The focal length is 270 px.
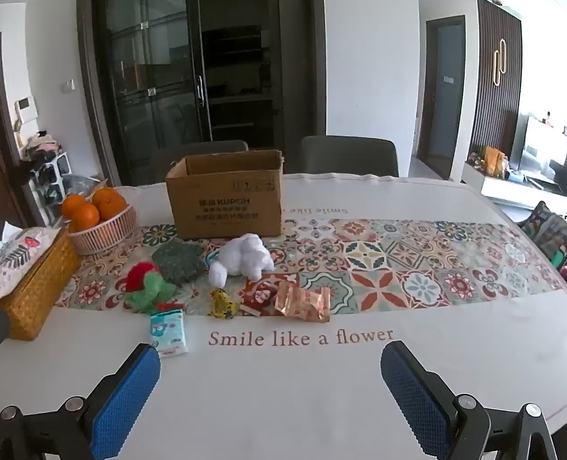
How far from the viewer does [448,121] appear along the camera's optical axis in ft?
8.889

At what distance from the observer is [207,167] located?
0.646 m

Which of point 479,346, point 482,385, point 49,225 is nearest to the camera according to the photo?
point 482,385

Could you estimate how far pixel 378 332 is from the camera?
37.6 cm

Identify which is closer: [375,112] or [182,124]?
[375,112]

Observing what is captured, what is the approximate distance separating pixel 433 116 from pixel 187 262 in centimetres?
413.2

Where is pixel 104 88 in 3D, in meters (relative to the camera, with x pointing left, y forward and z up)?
(1.219, 1.436, 1.056)

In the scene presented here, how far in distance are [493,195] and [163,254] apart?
2.932m

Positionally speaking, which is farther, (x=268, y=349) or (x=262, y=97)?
(x=262, y=97)

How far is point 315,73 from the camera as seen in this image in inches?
57.92

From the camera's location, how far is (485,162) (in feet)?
7.126

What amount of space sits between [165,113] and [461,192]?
1.749m

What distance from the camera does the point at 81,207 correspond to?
20.32 inches

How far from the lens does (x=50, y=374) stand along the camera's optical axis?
0.920ft

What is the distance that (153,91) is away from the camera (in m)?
1.530

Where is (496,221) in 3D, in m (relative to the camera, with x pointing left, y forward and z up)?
(-0.667, 0.672, 0.053)

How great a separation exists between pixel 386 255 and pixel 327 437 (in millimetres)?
375

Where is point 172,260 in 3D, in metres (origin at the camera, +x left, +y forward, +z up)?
(0.208, 0.483, -0.054)

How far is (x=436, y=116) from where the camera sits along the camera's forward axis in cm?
328.5

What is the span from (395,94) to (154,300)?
5.615 ft

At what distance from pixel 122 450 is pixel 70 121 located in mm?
2131

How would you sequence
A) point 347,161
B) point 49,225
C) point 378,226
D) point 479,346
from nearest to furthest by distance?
point 479,346 → point 378,226 → point 347,161 → point 49,225

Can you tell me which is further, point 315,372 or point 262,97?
point 262,97
